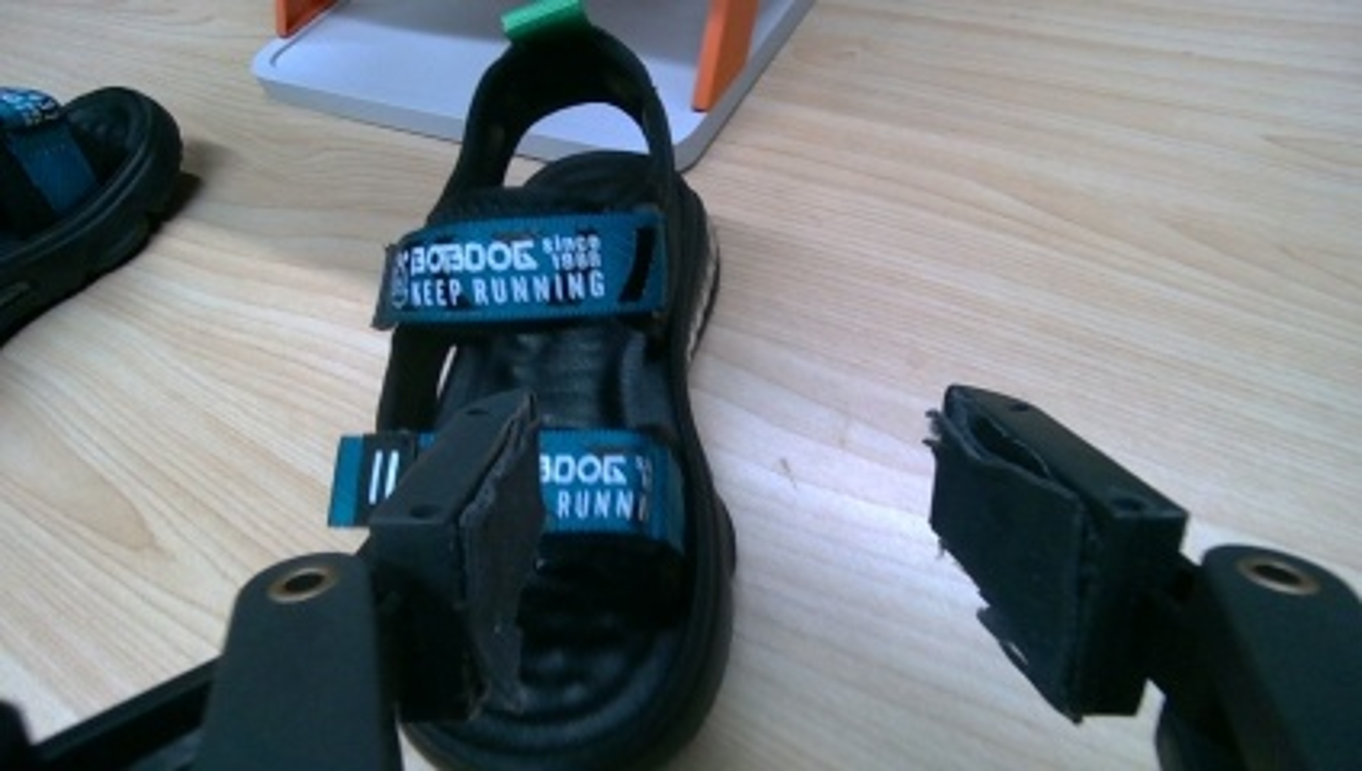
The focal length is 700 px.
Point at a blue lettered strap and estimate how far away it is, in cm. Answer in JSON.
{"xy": [570, 265], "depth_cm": 13.1}
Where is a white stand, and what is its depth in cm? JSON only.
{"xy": [380, 65], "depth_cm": 32.9}
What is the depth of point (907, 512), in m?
0.183
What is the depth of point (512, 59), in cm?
17.5
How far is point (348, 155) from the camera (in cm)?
30.6
